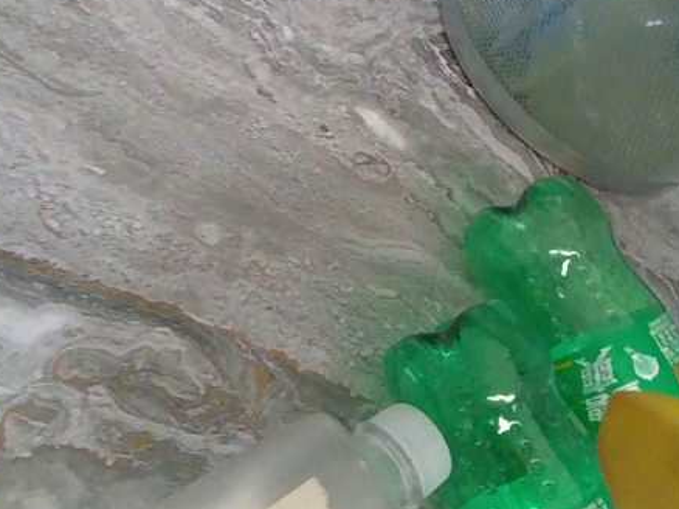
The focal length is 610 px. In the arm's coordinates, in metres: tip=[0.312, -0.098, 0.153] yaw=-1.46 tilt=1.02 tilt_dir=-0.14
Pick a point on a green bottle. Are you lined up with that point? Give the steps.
Green bottle: pixel (526, 498)
Spot straight below the gripper: (142, 497)
Offset right in the image ~ 0.113 m
Offset up in the image ~ -0.001 m
Image right, in the arm's axes = (cos(yaw), sin(yaw)) = (cos(-1.46), sin(-1.46)) = (0.111, -0.994)
Image up, in the arm's axes = (-sin(yaw), cos(yaw)) = (0.994, 0.111)
Move = offset right * image right + offset up * image up = 0.113 * (0.111, -0.994) + (-0.001) * (0.994, 0.111) = (0.012, -0.112) m
Goal = tip + move = (0.312, -0.098) + (0.012, -0.112) = (0.324, -0.210) m
Distance to move = sqrt(0.012**2 + (-0.112)**2) = 0.113 m
Lined up (within 0.02 m)? 0.113 >= 0.02, so no
